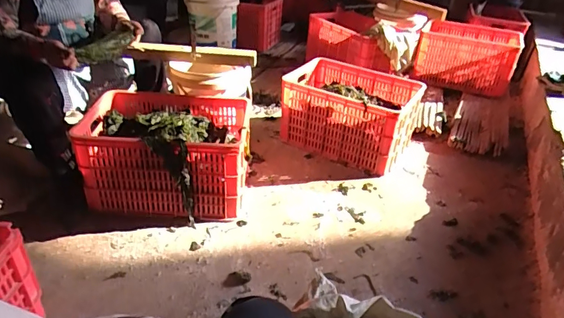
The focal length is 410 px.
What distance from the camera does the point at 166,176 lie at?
1.314 m

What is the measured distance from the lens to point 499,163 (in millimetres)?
1840

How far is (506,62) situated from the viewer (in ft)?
7.414

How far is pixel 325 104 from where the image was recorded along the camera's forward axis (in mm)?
1693

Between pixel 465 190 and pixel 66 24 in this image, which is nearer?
pixel 66 24

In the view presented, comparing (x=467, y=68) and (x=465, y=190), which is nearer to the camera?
(x=465, y=190)

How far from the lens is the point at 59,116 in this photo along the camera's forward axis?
4.496 feet

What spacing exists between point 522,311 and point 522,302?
0.031 meters

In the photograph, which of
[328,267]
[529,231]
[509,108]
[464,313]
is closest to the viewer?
[464,313]

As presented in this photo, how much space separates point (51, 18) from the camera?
142.1 cm

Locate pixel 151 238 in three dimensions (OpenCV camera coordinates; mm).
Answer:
(-423, 258, 1333)

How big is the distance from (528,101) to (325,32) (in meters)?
1.171

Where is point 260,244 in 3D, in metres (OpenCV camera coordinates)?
(-0.068, 0.278, 1.333)

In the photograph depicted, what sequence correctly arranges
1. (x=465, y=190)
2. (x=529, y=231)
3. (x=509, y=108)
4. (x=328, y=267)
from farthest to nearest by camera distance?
1. (x=509, y=108)
2. (x=465, y=190)
3. (x=529, y=231)
4. (x=328, y=267)

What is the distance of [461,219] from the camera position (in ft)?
4.966

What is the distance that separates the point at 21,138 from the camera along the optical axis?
4.714 ft

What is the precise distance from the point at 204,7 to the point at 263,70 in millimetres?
588

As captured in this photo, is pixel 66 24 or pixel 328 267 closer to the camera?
pixel 328 267

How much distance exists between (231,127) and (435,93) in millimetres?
1376

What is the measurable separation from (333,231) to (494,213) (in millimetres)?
643

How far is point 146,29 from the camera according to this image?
1.650 metres

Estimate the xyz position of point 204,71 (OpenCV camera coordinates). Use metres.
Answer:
(-0.307, -0.344, 1.625)

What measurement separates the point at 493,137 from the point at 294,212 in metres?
1.147
